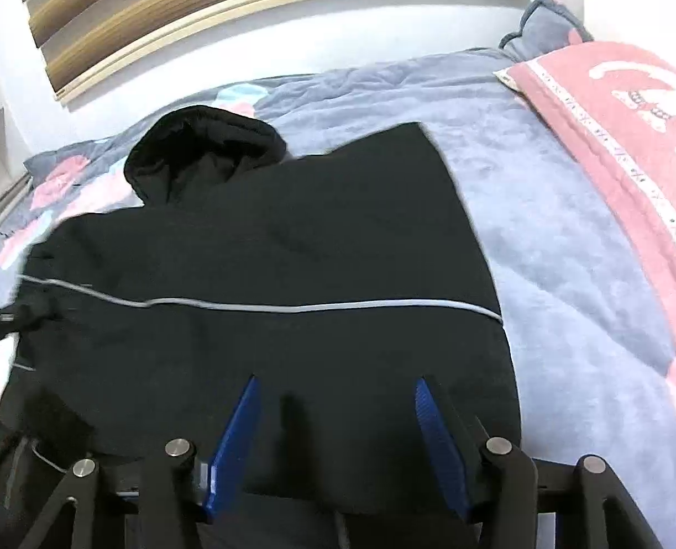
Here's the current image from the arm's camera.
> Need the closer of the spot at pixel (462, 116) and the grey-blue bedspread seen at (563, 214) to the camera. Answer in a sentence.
The grey-blue bedspread seen at (563, 214) is nearer.
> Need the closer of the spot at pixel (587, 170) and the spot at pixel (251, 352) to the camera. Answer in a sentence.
The spot at pixel (251, 352) is nearer.
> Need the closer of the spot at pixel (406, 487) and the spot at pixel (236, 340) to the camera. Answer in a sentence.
The spot at pixel (406, 487) is nearer.
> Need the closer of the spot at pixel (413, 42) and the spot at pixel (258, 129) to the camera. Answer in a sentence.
The spot at pixel (258, 129) is nearer.
